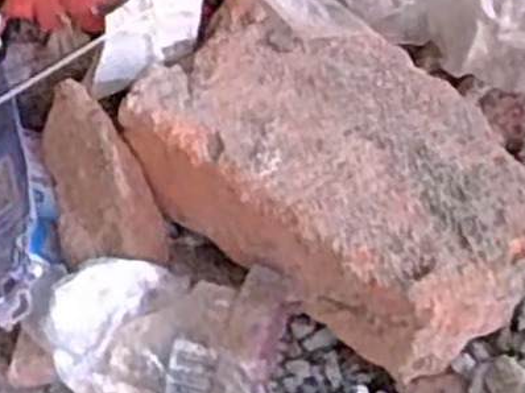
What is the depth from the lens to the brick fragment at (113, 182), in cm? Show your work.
Opposite edges: (72, 78), (109, 257)
Physical span across the line of sight ≈ 5.6 cm
Apparent span = sqrt((109 - 72)^2 + (257 - 78)^2) = 183 px
Focal length ≈ 990 px
Depth = focal length * physical span / apparent span = 990 * 5.6 / 183 = 30.3 cm
